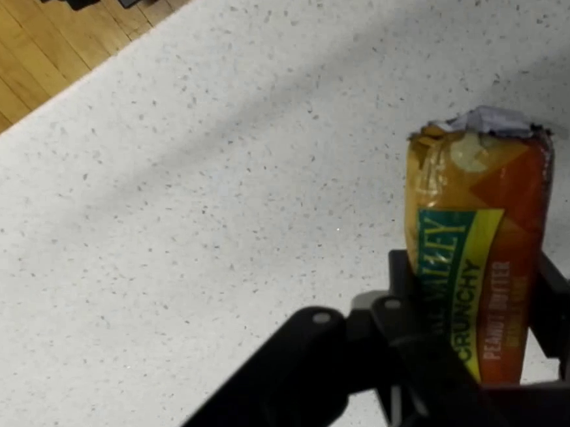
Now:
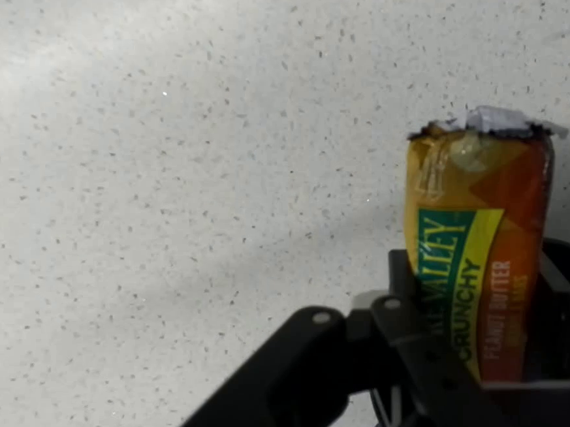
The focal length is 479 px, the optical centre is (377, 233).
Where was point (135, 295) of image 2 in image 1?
hidden
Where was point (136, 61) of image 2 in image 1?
[329, 173]
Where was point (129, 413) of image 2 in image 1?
[356, 421]
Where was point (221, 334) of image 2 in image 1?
hidden
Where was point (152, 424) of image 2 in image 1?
[374, 425]
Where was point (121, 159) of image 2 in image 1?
[326, 247]
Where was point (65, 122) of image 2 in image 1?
[279, 230]
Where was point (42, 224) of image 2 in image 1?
[272, 306]
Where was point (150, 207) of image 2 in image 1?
[353, 277]
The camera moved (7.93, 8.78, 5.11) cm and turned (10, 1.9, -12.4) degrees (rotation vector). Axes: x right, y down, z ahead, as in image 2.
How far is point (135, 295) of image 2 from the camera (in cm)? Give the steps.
Match in image 1: hidden, so can't triangulate
Depth by eye ≈ 25.6 cm
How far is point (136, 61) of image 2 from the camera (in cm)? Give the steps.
Match in image 1: (329, 173)
Lens distortion: small
Corrected for the turn = (329, 173) rotated by (-10, -1.9, 12.4) degrees = (318, 246)
Parallax in y = 246 - 61 = 185 px
Pixels from centre = 246 - 233 = 13 px
Depth = (focal length · move down - pixels from centre · move ahead) / parallax = (479 · 8.78 - 13 · 5.11) / 185 = (4205.62 - 66.43) / 185 = 4139.19 / 185 = 22.4 cm
